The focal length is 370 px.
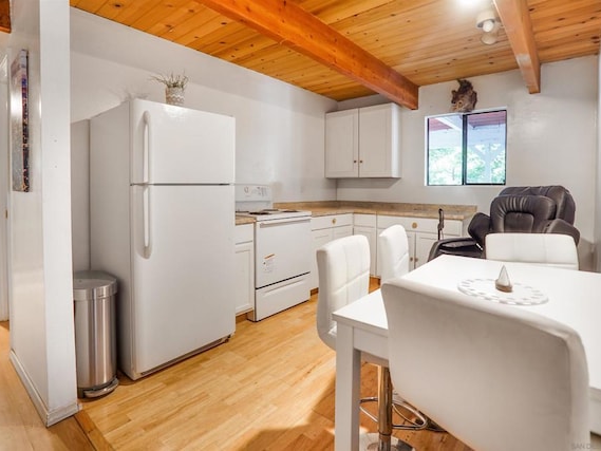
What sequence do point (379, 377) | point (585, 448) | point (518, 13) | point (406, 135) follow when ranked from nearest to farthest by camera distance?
point (585, 448) < point (379, 377) < point (518, 13) < point (406, 135)

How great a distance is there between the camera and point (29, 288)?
1876 millimetres

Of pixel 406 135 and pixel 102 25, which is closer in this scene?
pixel 102 25

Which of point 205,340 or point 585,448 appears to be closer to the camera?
point 585,448

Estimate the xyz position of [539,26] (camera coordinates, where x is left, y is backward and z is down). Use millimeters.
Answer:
(-1779, -2821, -1483)

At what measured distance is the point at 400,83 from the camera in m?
3.98

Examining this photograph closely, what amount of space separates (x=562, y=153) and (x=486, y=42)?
1540mm

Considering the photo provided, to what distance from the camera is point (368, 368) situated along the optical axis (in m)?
2.33

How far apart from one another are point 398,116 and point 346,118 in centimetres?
62

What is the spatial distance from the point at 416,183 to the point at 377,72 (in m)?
1.54

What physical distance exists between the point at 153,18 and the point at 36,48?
1196 mm

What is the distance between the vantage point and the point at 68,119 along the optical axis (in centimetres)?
169

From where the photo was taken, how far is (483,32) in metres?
2.87

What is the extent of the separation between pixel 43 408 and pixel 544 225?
3.42 meters

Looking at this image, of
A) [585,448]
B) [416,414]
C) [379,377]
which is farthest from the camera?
[416,414]

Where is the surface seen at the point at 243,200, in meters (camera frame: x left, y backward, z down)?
(0.58, -3.69, -0.26)

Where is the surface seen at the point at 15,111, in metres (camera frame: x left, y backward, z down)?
(1.55, -1.94, -0.62)

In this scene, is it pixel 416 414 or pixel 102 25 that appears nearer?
pixel 416 414

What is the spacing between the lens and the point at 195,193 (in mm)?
2352

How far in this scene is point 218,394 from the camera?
2.01 metres

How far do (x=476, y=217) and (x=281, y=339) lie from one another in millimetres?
1976

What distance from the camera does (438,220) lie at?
3.73m

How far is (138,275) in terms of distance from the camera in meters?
2.09
